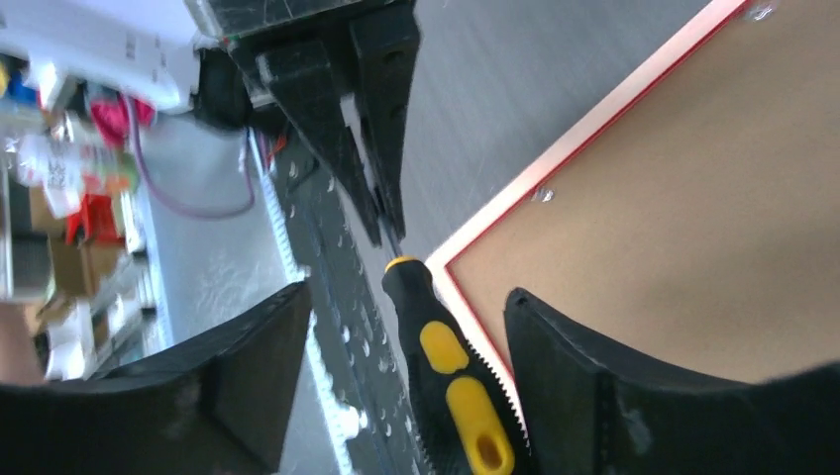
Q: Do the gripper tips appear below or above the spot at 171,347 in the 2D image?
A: above
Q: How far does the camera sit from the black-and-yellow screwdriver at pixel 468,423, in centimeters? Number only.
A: 11.2
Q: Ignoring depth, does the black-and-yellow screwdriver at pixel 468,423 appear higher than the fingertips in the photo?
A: no
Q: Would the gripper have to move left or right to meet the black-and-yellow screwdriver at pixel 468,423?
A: right
